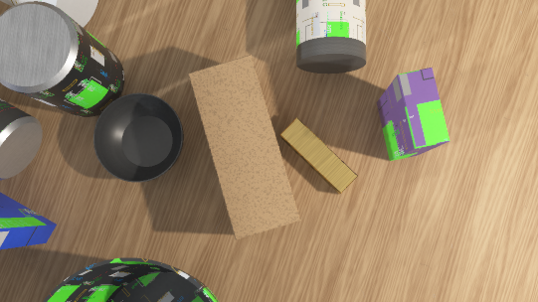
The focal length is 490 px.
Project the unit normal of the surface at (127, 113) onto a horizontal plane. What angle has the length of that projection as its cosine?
44°
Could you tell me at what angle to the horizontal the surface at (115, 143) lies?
42°
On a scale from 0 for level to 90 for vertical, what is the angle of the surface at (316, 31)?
27°
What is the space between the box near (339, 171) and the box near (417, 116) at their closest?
3.6 cm
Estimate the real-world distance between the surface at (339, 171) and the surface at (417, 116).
10.2 cm
